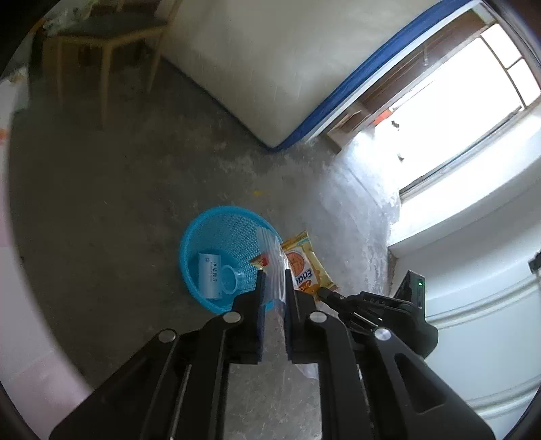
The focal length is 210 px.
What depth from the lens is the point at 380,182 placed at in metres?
1.634

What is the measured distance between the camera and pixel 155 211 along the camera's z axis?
1.887ft

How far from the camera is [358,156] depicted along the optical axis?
1.581 m

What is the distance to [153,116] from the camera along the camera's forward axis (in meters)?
0.687

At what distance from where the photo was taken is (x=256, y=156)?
906 mm

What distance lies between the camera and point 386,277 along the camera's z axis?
1133 millimetres

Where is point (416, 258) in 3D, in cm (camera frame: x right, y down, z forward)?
(94.6, 19.9, 109.9)

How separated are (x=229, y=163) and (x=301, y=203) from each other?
370mm

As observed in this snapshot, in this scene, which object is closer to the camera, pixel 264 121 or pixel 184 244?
pixel 184 244

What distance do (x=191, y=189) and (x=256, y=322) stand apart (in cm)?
67.3

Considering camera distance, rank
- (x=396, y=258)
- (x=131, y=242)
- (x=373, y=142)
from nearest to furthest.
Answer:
(x=131, y=242), (x=396, y=258), (x=373, y=142)

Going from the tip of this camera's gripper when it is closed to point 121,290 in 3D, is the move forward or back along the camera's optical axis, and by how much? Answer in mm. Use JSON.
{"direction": "forward", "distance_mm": 306}

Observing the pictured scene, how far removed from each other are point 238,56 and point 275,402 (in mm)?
1379

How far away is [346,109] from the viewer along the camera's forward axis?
1.177 metres

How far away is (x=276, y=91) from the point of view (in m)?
0.743

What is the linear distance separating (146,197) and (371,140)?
7.626 ft

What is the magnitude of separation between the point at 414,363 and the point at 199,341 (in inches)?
3.02

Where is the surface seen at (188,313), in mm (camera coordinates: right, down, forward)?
(-231, 243, 516)

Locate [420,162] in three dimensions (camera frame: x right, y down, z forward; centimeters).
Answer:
(179.3, -77.3, 191.3)

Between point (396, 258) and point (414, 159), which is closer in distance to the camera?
point (396, 258)

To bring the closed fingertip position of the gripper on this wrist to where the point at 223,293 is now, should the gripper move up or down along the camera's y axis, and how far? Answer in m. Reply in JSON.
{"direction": "down", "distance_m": 0.153}

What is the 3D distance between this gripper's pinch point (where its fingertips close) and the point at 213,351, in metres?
0.074

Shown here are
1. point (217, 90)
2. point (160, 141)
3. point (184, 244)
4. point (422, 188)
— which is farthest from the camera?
point (422, 188)

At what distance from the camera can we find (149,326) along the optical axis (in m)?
0.443

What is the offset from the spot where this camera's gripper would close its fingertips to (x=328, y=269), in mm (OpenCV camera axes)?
(254, 149, 742)

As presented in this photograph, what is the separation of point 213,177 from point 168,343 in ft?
2.421

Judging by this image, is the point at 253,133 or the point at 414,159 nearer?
the point at 253,133
